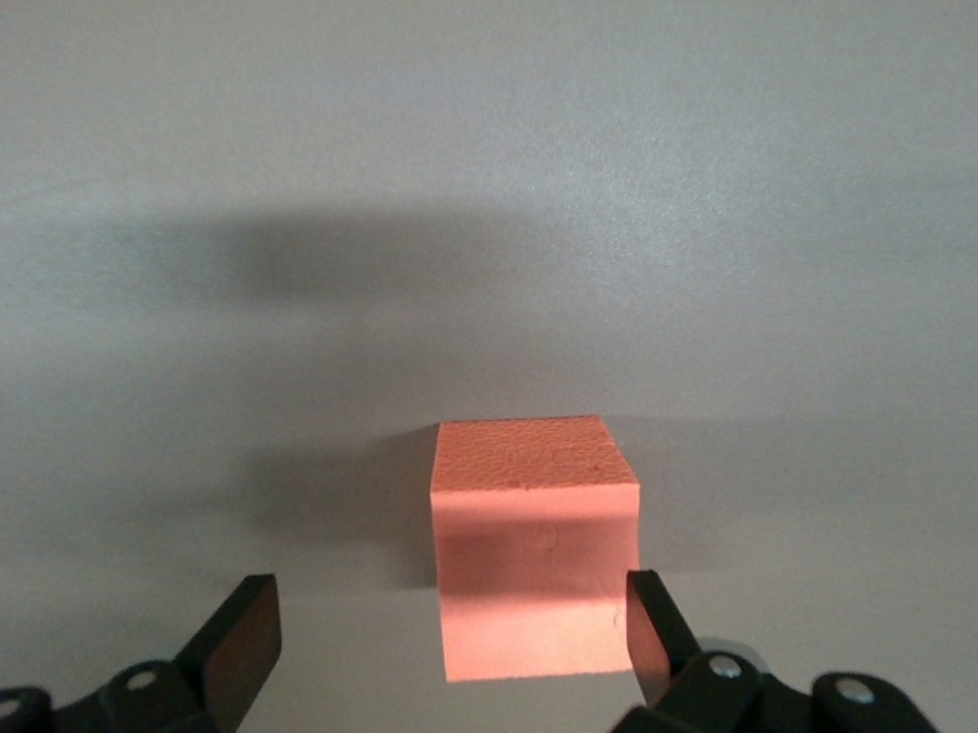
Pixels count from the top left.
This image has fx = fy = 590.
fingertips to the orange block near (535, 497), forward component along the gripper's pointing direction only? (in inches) Approximately 0.3 inches.
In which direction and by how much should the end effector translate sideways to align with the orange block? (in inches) Right: 0.9 inches.
